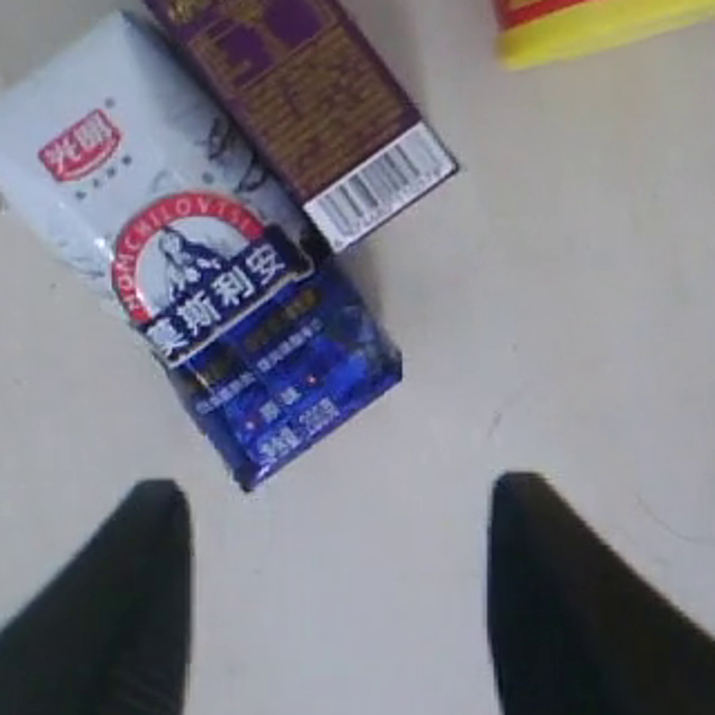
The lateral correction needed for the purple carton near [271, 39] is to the left.
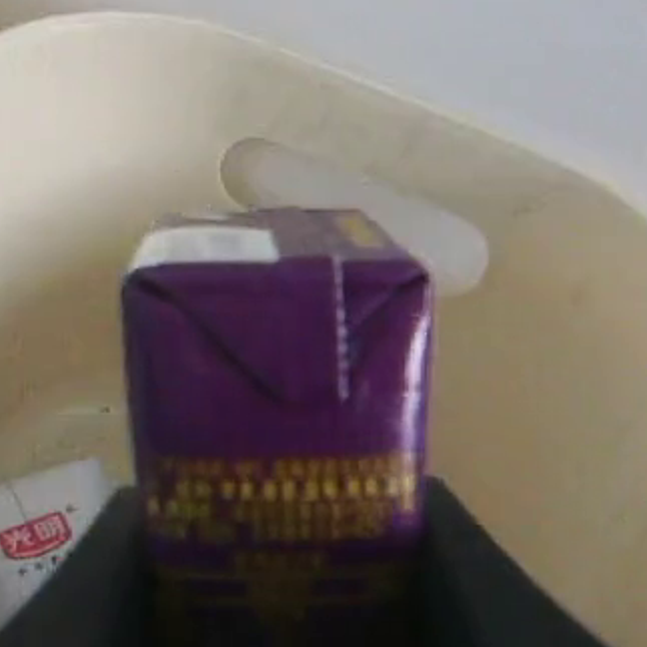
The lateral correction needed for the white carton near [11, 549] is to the left.
